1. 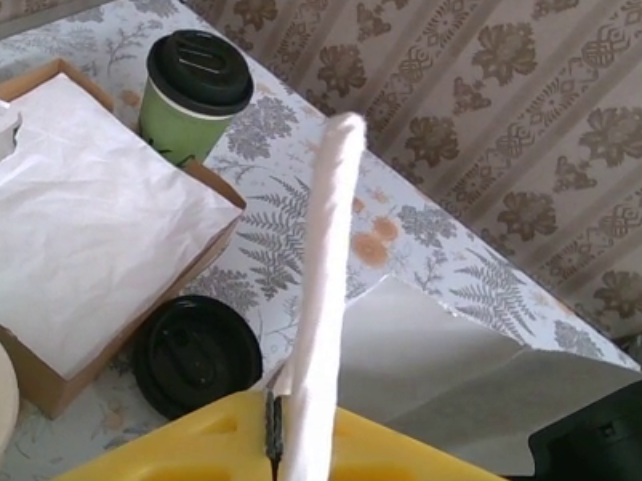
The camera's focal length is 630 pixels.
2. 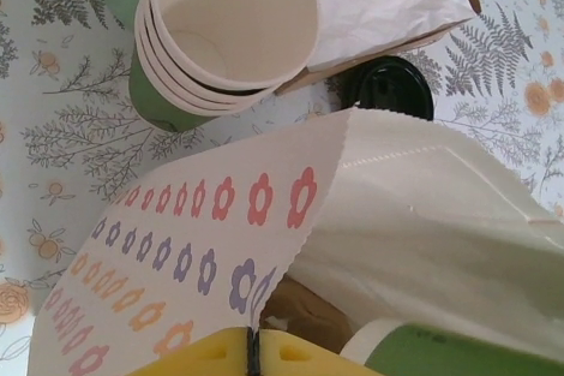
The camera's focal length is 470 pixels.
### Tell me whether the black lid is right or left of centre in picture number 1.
left

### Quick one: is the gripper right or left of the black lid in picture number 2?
left

